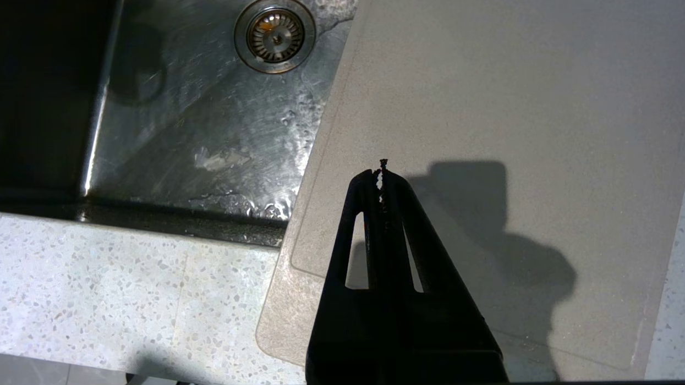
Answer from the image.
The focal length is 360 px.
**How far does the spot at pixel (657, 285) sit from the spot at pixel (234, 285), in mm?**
Around 278 mm.

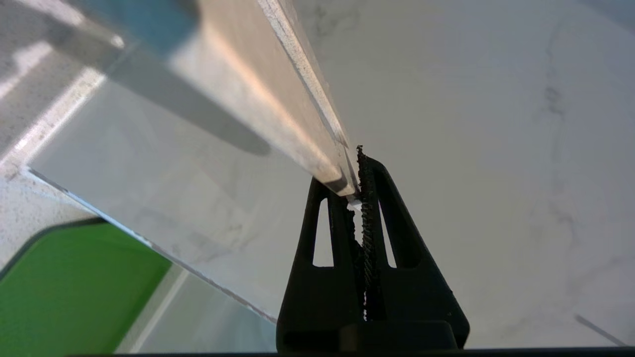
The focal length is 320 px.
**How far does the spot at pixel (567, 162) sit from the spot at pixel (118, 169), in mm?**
Around 372 mm.

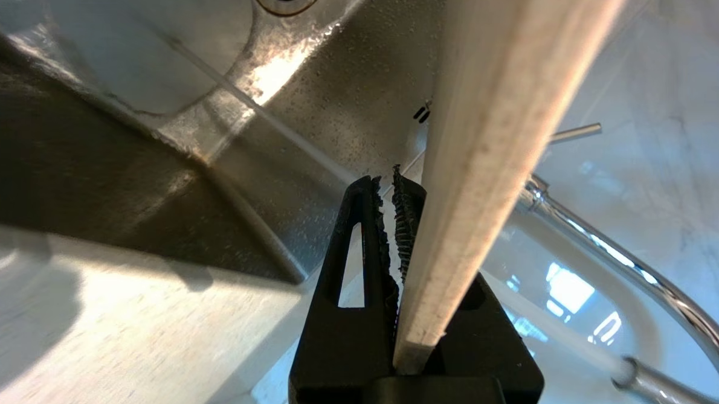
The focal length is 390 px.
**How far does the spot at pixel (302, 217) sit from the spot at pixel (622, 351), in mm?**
Around 383 mm.

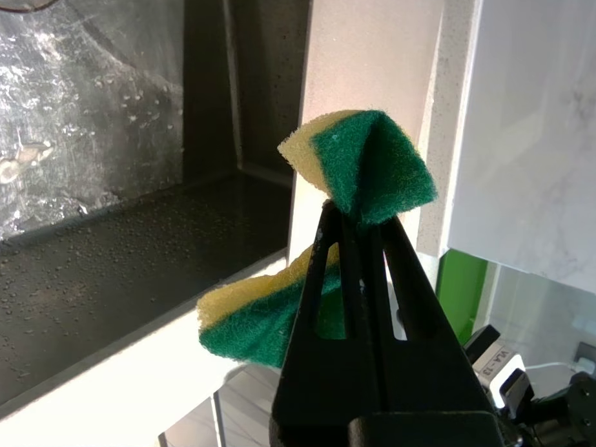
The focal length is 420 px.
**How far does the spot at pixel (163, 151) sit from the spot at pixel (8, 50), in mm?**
Around 177 mm.

